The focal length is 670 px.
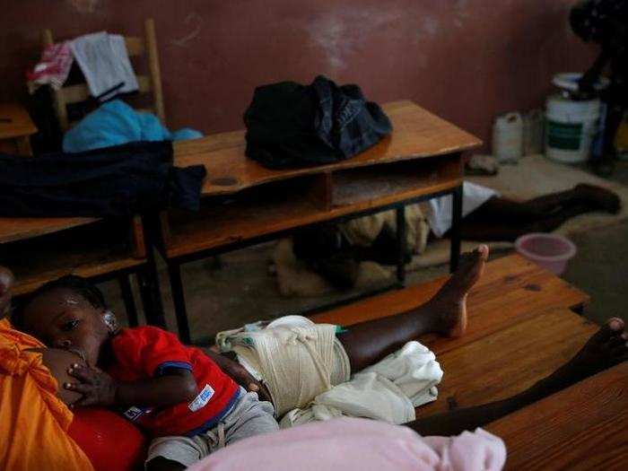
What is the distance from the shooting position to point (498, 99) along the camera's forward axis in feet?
16.3

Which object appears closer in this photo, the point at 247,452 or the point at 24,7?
the point at 247,452

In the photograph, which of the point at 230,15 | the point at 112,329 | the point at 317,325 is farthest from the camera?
the point at 230,15

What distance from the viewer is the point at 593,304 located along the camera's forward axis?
3217 millimetres

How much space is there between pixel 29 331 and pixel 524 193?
11.7ft

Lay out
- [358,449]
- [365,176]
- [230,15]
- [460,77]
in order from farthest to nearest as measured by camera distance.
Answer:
[460,77] → [230,15] → [365,176] → [358,449]

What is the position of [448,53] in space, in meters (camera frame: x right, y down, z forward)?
(0.93, -1.26, 4.65)

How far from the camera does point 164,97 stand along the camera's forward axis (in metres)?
3.90

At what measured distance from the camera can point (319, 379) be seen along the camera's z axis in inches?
75.7

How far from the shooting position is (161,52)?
3795 mm

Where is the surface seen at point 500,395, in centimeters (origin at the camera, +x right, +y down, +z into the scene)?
(53, 46, 193)

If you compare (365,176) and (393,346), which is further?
(365,176)

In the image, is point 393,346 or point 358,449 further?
point 393,346

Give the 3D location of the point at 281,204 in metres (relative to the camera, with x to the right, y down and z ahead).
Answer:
(-0.13, -0.12, 2.70)

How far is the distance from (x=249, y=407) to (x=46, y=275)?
3.19 feet

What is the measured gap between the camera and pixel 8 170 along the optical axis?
227 centimetres

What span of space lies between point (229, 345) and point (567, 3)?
4.07m

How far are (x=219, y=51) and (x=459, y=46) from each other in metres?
1.74

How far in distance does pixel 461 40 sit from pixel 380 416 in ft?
11.6

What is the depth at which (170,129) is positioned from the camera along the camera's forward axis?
3998mm

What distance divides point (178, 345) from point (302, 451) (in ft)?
3.01

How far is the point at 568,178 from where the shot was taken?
15.4ft

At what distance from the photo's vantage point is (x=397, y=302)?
96.0 inches
